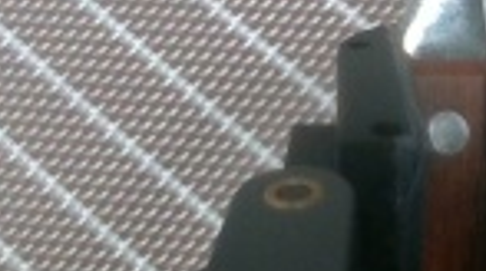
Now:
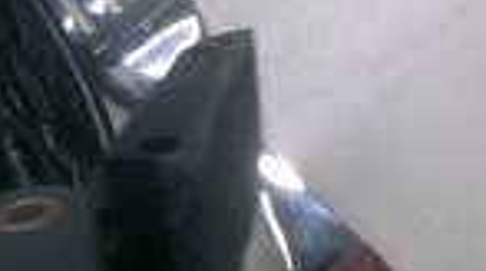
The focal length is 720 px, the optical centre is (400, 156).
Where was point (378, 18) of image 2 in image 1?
out of view
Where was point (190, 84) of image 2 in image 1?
on the gripper
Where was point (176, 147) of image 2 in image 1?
on the gripper
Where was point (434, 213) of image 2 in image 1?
out of view
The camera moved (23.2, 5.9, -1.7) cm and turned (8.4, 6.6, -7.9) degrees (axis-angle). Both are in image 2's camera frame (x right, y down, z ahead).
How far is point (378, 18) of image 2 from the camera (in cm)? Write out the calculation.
In image 1: out of view, so can't triangulate
Estimated depth ≈ 14.5 cm
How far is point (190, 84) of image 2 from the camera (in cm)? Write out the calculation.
In image 1: it moves with the camera, so can't triangulate
Estimated depth ≈ 9.1 cm
